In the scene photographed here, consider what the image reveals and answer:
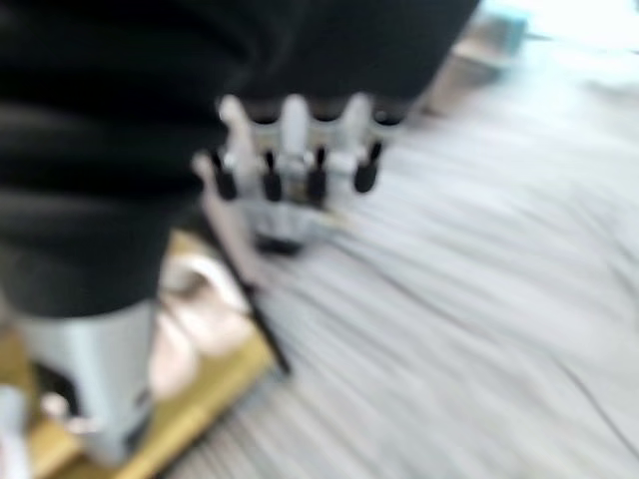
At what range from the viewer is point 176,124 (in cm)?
6.7

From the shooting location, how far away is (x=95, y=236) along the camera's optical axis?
0.075 meters

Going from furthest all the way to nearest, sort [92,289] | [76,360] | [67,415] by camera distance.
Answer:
[67,415]
[76,360]
[92,289]

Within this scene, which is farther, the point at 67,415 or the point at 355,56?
the point at 67,415

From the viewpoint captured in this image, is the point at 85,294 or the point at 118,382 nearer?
the point at 85,294

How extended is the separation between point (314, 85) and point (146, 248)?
7.3 centimetres

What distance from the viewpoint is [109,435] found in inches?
6.85

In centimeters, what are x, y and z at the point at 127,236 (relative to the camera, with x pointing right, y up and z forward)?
(-4.9, 0.2, 7.9)

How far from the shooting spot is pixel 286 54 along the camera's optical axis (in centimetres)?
7.9

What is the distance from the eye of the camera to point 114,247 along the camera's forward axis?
0.082m

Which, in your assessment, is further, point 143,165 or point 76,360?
point 76,360

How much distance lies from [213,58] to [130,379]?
0.154 metres

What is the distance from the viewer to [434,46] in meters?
0.094

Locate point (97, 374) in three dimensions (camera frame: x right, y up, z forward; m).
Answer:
(-0.101, -0.060, 0.140)

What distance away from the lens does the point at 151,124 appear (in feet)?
0.210

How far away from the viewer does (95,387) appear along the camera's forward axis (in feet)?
0.469

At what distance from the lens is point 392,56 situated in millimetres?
94

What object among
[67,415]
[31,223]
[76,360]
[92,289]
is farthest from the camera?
[67,415]

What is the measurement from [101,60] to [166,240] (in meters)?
0.048

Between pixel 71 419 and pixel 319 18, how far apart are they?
0.886 feet

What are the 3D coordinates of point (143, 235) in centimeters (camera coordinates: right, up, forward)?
(-4.7, 0.3, 8.2)

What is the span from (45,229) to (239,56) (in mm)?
59

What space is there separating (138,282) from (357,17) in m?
0.100
